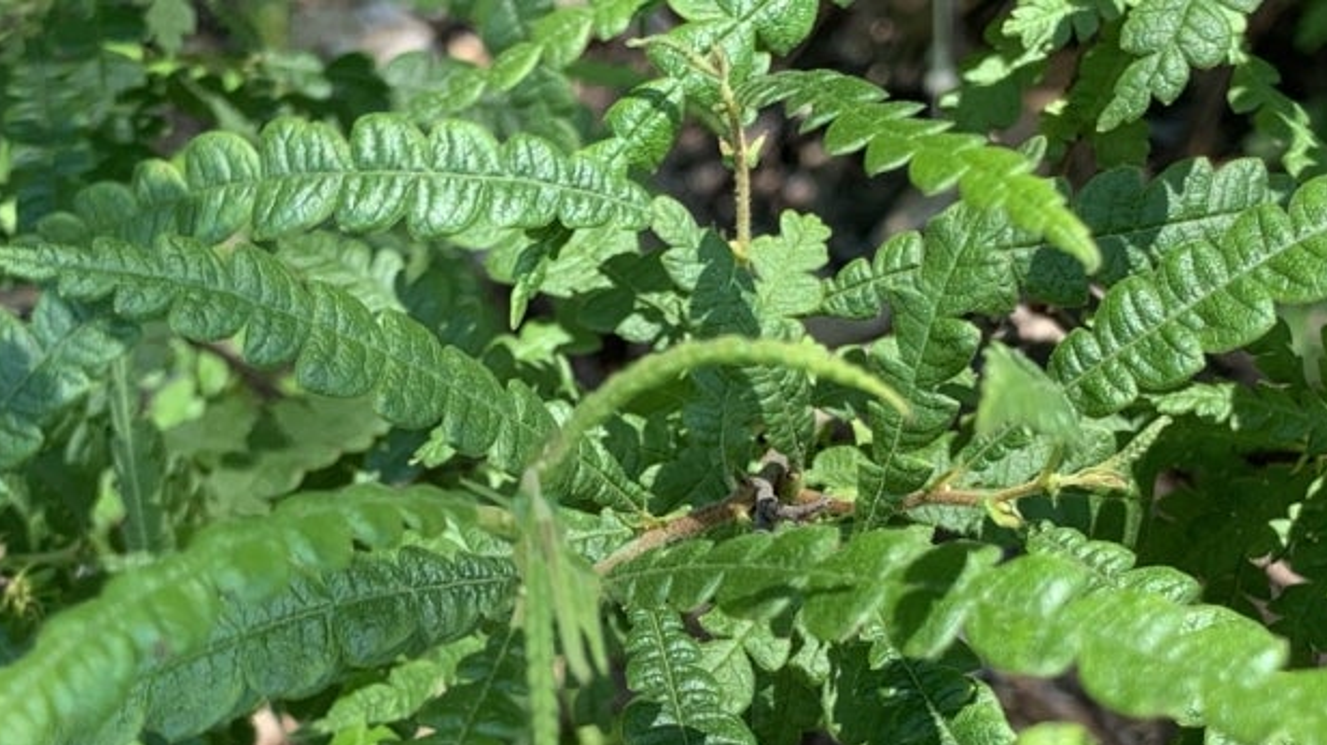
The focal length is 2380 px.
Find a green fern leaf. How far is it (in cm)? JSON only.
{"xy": [358, 184], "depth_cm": 38.9}
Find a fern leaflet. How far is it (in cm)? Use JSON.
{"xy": [931, 153], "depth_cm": 35.2}
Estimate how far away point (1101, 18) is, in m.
0.43
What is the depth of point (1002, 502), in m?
0.38
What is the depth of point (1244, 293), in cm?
36.6
